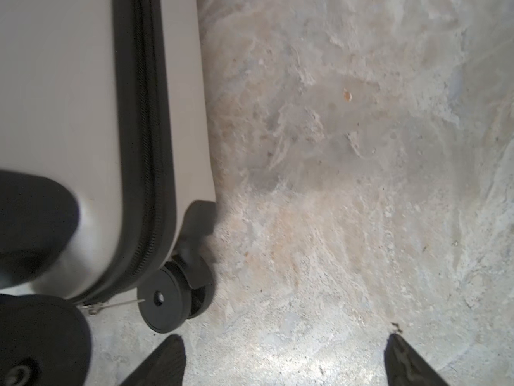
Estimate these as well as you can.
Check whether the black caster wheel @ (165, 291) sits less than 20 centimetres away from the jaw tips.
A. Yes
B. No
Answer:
A. Yes
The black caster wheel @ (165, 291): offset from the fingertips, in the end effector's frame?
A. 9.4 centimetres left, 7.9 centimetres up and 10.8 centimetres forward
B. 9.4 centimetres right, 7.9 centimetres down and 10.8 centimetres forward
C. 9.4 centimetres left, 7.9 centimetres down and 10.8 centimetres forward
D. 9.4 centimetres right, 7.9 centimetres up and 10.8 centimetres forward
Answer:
C. 9.4 centimetres left, 7.9 centimetres down and 10.8 centimetres forward
